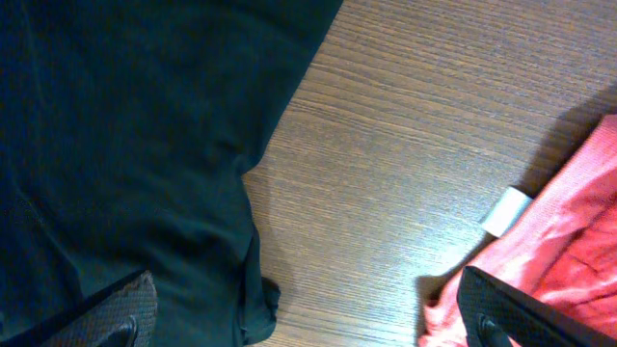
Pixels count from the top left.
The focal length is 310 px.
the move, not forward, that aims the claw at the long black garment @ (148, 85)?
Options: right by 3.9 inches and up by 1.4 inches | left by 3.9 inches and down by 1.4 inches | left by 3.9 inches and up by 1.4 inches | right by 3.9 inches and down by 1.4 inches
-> left by 3.9 inches and up by 1.4 inches
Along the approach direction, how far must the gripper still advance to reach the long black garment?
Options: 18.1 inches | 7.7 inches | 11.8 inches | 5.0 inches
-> 5.0 inches
